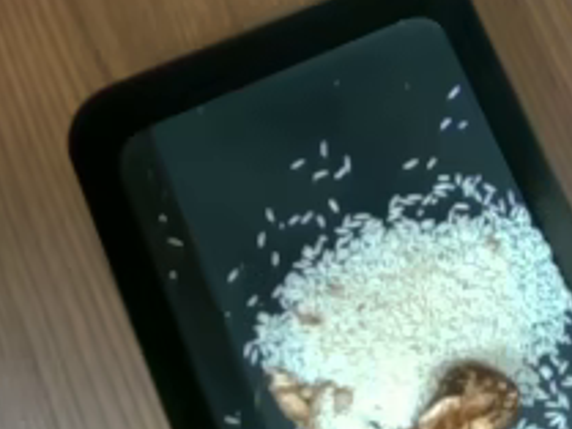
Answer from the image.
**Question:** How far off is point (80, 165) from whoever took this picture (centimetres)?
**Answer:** 43

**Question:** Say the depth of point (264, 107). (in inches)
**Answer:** 17

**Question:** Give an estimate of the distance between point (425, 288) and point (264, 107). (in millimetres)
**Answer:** 113

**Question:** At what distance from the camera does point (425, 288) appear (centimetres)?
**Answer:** 40

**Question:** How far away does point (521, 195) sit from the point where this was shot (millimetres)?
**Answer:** 402

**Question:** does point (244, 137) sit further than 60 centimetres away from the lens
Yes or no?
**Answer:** no

